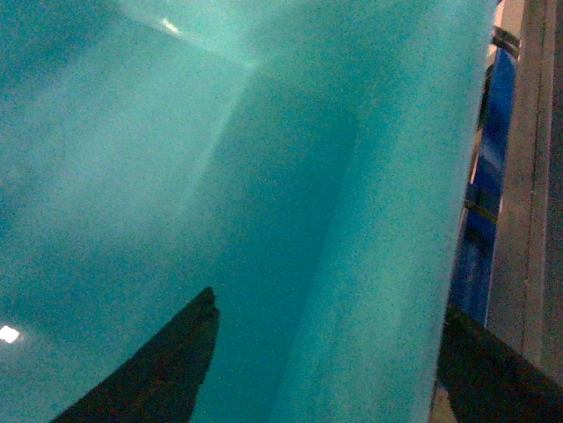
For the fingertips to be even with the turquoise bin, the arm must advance 0.103 meters.
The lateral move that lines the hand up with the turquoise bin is 0.022 meters to the left.
